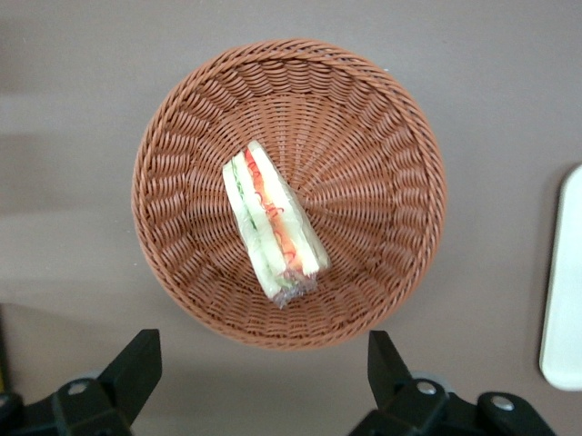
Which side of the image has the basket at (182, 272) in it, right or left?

left

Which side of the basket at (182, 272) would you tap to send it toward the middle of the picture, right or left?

left

